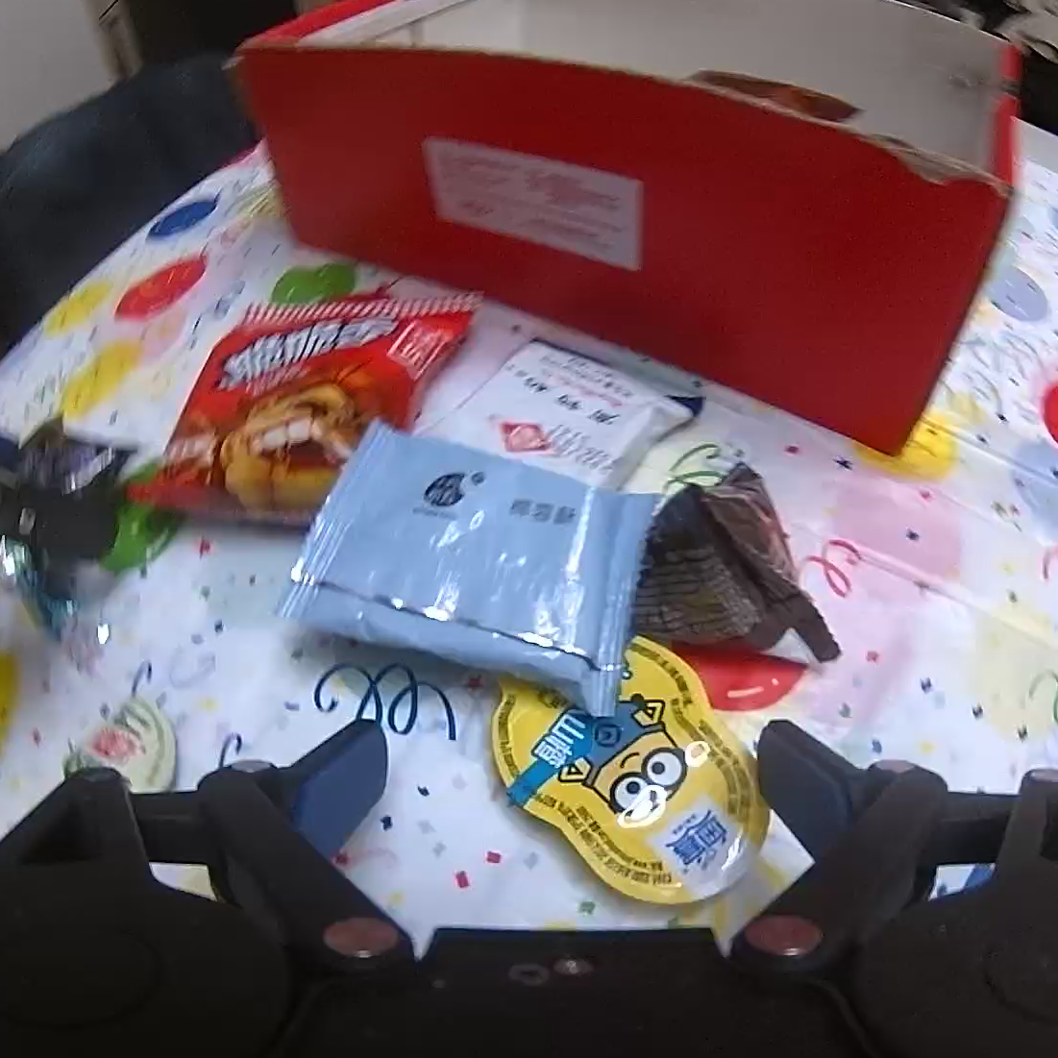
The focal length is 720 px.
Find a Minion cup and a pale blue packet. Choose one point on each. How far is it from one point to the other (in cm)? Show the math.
Minion cup: pixel (630, 785), depth ≈ 16.1 cm
Pale blue packet: pixel (477, 554), depth ≈ 17.2 cm
Offset in the image plane ≈ 6.5 cm
Depth offset = 17.2 - 16.1 = 1.1 cm
Straight-line distance = sqrt(offset in the image plane^2 + depth offset^2) = sqrt(6.5^2 + 1.1^2) = 6.6 cm
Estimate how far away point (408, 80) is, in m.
0.188
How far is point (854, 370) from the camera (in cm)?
20.3
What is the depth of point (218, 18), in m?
1.473
